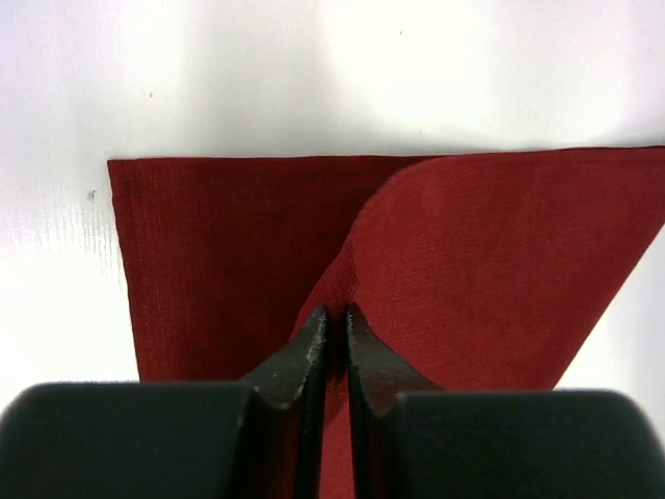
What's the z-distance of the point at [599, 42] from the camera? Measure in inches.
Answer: Roughly 12.4 in
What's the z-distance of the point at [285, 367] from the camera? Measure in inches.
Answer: Roughly 3.4 in
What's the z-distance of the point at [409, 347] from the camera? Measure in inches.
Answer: Roughly 11.0 in
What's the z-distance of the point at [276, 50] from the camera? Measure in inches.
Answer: Roughly 8.8 in
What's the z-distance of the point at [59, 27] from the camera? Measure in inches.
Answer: Roughly 7.4 in
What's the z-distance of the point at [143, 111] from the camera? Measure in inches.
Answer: Roughly 8.1 in
